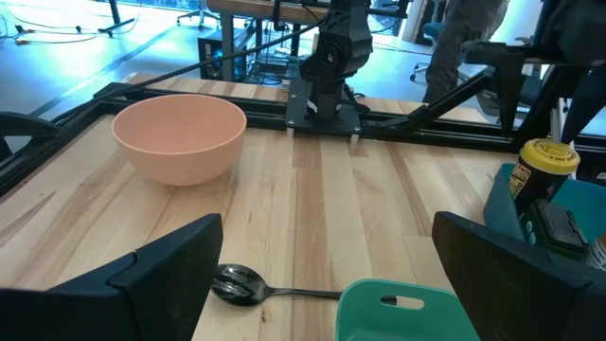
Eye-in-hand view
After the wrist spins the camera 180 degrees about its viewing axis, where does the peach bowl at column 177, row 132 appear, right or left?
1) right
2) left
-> 1) right
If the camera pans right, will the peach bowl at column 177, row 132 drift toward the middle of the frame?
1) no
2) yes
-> 1) no
